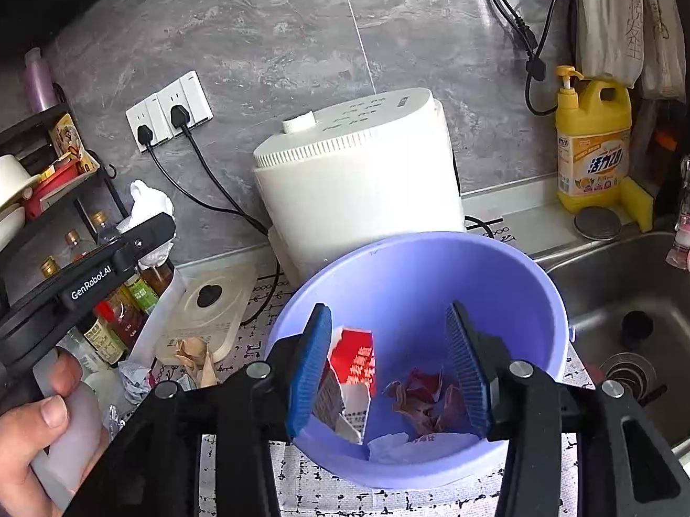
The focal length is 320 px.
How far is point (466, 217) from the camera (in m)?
0.537
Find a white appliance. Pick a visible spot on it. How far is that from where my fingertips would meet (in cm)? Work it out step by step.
Where the fingertips would meet: pixel (388, 315), depth ≈ 12.9 cm
White appliance: pixel (355, 173), depth ≈ 26.2 cm
Forward = object depth - fingertip depth = 26.2 - 12.9 = 13.3 cm
Right of the fingertips ≈ -2.6 cm
Down from the fingertips ≈ -8.1 cm
Straight-line distance = √(forward² + right² + down²) = √(13.3² + (-2.6)² + (-8.1)²) = 15.8 cm
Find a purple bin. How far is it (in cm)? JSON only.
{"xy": [392, 288], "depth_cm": 28.2}
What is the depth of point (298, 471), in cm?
25.4
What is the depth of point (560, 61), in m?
0.410
